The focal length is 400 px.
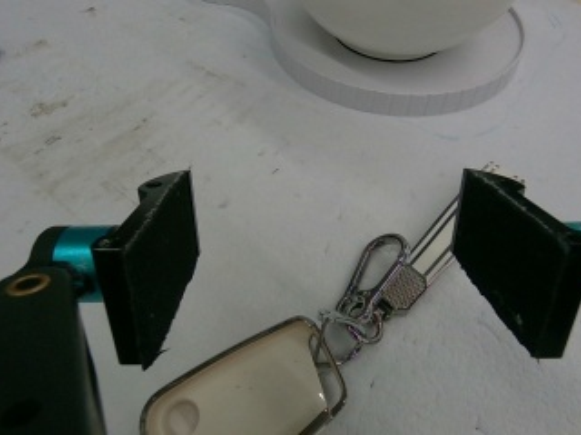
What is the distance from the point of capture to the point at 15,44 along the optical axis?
0.911 feet

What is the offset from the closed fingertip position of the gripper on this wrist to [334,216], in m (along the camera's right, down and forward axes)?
(0.011, -0.007, 0.075)

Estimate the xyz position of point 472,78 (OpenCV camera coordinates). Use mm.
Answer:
(107, -81, 228)

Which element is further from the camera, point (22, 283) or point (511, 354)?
point (511, 354)

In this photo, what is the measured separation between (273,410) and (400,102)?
0.565ft

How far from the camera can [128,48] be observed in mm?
273

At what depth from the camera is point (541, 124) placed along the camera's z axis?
8.77 inches

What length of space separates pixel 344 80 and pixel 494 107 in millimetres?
91

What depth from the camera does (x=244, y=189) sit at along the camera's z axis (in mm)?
197

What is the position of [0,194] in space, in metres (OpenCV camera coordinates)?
(-0.146, -0.011, 0.198)

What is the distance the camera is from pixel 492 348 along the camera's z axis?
150 mm

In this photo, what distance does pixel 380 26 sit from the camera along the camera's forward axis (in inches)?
7.92

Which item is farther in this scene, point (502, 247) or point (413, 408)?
point (413, 408)

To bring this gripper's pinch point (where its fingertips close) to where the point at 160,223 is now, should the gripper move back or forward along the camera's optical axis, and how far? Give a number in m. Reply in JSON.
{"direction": "back", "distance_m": 0.025}

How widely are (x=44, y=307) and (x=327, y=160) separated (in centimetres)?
16.3

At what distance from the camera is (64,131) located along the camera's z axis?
224 mm

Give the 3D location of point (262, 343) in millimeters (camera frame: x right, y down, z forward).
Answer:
(-10, 46, 143)

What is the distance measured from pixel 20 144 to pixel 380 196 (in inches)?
7.79

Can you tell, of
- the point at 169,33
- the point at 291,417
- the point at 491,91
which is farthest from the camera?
the point at 169,33

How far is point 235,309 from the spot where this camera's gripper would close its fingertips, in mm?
66

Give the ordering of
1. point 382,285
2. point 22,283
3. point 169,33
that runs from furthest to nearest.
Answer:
point 169,33
point 382,285
point 22,283

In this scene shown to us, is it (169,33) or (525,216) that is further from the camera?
(169,33)

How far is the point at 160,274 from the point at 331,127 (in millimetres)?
159

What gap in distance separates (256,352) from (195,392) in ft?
0.082

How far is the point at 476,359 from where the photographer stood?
14.8 centimetres

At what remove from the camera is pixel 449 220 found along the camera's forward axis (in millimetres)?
165

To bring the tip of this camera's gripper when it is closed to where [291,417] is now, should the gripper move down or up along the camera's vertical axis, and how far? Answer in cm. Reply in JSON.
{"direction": "down", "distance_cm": 6.1}
